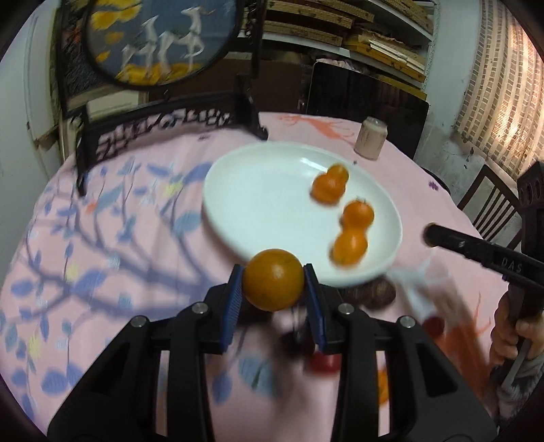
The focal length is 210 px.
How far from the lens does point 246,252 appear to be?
0.557 ft

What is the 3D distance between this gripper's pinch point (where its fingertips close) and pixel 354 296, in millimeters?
81

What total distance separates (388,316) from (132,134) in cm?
48.1

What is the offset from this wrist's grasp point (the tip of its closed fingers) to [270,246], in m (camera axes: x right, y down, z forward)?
(-0.002, -0.003, 0.086)

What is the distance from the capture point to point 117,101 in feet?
2.436

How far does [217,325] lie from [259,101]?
114.9 cm

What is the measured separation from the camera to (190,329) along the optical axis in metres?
0.061

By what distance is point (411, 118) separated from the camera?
1122 millimetres

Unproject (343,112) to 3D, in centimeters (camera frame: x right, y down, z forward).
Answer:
(41.5, -60.1, 106.4)

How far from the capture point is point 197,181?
0.277 metres

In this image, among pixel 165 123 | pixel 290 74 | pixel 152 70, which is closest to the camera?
pixel 152 70

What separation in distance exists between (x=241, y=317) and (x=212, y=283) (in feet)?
0.137

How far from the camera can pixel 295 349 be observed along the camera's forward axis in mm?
148

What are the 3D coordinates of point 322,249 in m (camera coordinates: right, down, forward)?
(0.055, 0.037, 0.223)

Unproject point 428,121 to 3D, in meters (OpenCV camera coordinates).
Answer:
(1.218, -0.732, 1.166)

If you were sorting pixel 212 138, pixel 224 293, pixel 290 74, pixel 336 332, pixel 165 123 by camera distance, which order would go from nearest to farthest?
pixel 336 332 → pixel 224 293 → pixel 165 123 → pixel 212 138 → pixel 290 74

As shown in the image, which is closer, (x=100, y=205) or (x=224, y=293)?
(x=224, y=293)

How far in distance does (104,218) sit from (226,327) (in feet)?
0.828

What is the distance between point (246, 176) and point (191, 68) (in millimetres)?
247

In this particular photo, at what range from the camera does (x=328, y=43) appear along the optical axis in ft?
2.829

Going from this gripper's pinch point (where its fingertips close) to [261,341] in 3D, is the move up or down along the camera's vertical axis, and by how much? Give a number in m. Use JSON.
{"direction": "down", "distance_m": 0.069}

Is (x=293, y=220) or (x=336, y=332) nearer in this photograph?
(x=336, y=332)

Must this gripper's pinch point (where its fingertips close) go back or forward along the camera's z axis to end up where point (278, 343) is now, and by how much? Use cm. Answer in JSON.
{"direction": "forward", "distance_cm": 2.0}

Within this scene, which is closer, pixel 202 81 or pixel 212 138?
pixel 212 138

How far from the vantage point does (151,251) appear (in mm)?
192

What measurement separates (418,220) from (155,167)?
17.83 inches

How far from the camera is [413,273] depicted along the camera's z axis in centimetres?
22.0
